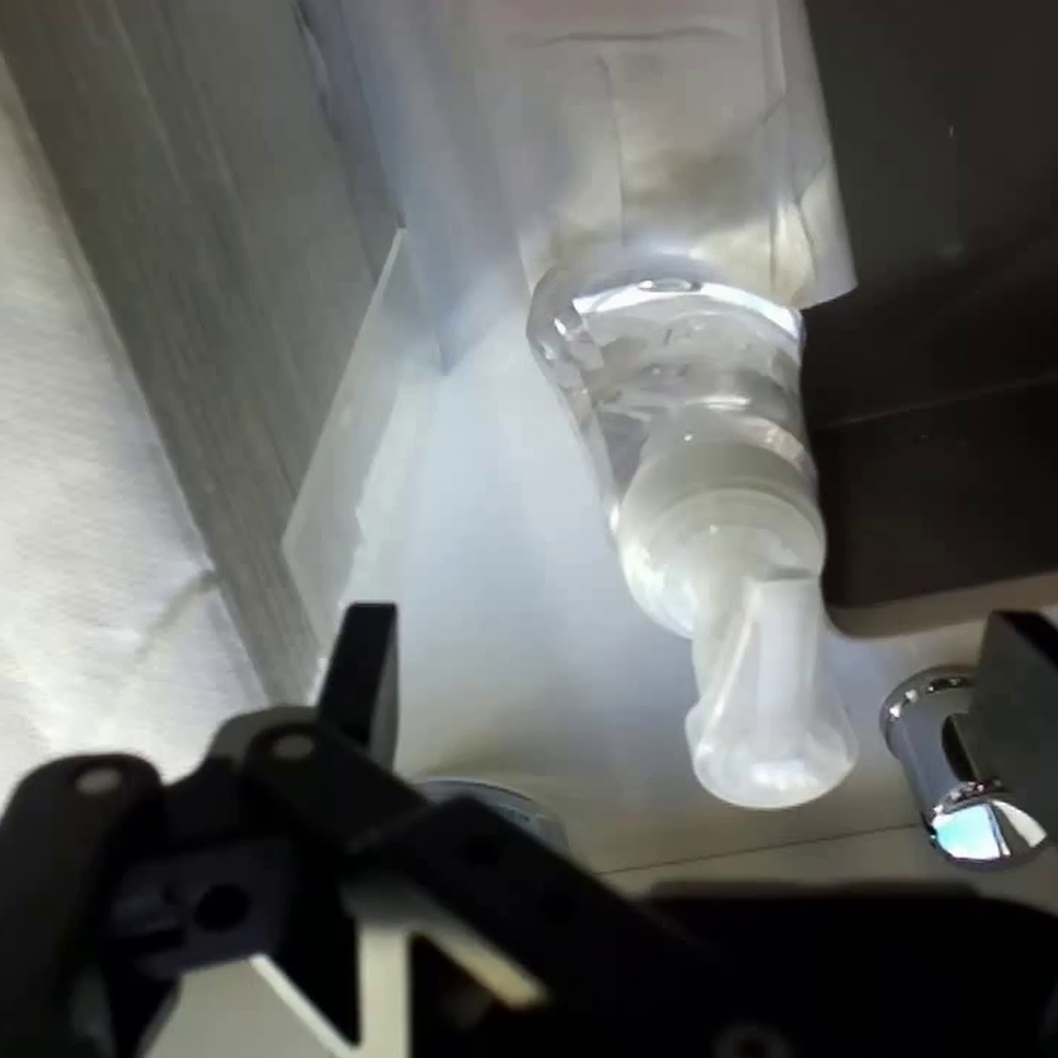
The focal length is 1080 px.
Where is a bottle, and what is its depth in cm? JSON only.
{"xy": [667, 347], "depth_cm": 28.6}
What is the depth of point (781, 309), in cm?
31.3
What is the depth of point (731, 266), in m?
0.309
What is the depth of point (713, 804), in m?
0.427
